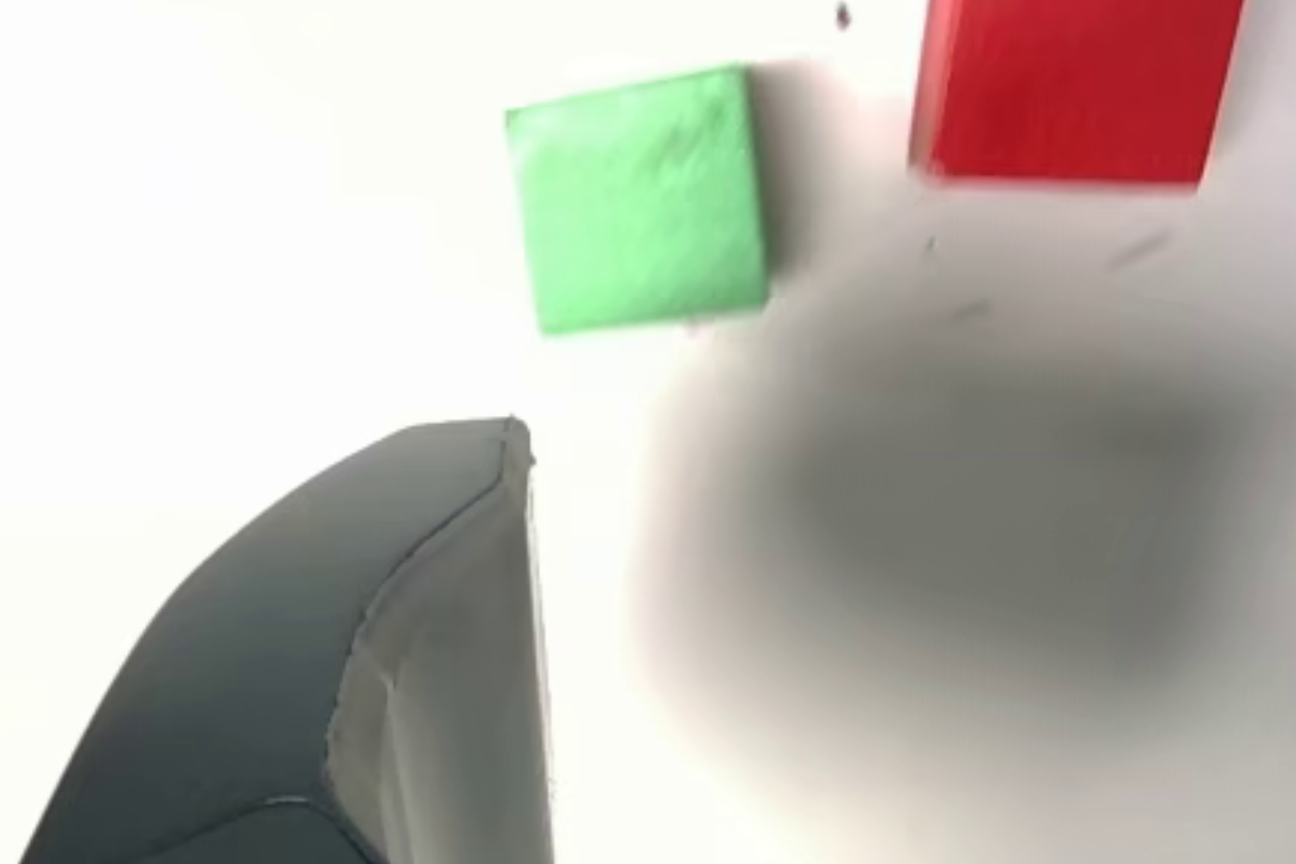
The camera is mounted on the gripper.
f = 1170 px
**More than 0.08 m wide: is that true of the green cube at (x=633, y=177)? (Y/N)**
N

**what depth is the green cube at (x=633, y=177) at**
7.5 in

